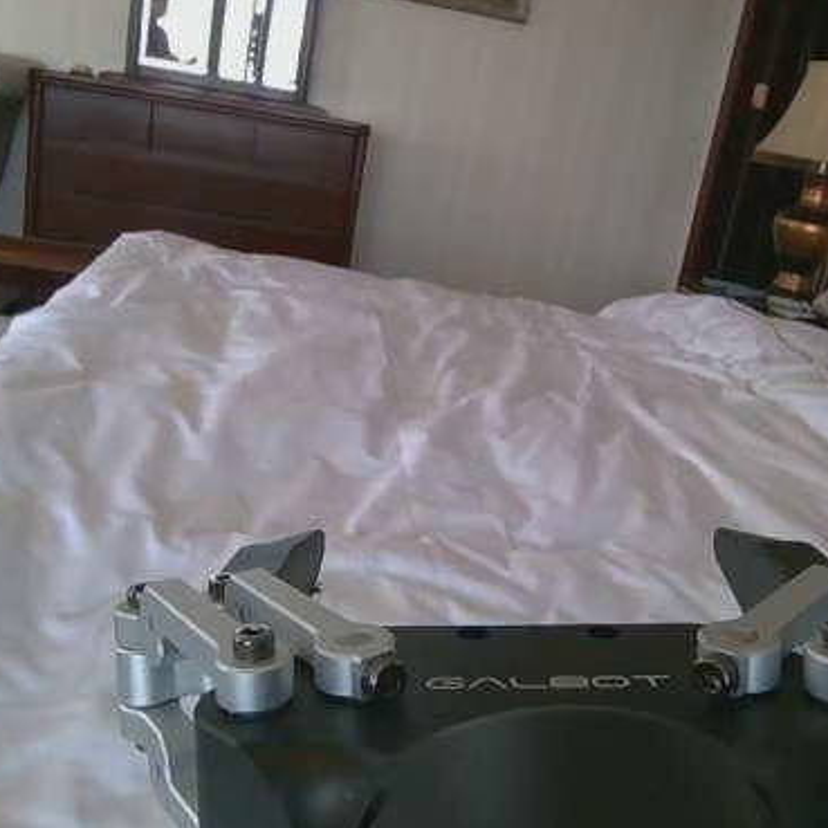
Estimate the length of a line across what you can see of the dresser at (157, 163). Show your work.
True size ≈ 110.9 cm
Edges: (27, 153), (361, 181)
Size in the image = sqrt((361 - 27)^2 + (181 - 153)^2) = 335 px
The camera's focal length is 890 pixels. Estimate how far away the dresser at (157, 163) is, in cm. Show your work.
Depth = focal length * true size / size in the image = 890 * 110.9 / 335 = 294.6 cm
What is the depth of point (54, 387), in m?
0.861
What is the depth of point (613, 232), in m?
3.859
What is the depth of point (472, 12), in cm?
349.8
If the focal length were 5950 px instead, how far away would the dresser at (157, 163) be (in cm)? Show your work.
Depth = focal length * true size / size in the image = 5950 * 110.9 / 335 = 1969.7 cm
